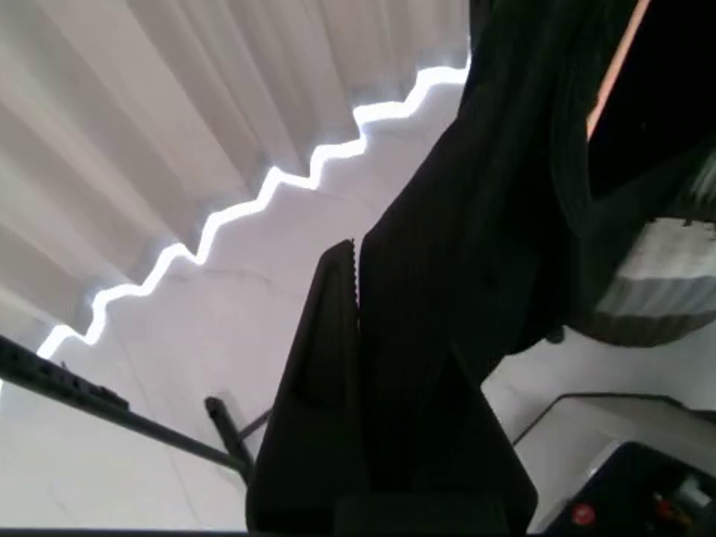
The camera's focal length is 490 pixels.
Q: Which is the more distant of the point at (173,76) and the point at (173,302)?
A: the point at (173,302)
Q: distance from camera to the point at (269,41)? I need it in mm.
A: 1118 mm
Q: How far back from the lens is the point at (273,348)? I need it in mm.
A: 1204 mm
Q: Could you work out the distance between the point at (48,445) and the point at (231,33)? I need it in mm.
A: 1103 mm
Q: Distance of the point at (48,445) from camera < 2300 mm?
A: yes
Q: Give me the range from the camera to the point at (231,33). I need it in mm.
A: 1037 mm
